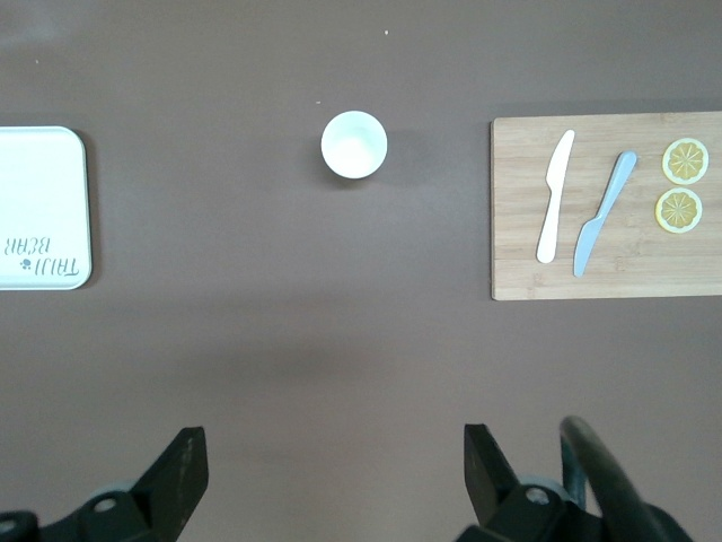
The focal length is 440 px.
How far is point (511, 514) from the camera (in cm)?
9.8
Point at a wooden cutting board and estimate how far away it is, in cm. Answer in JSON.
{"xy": [640, 260], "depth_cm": 57.1}
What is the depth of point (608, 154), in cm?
56.2
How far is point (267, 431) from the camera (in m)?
0.615
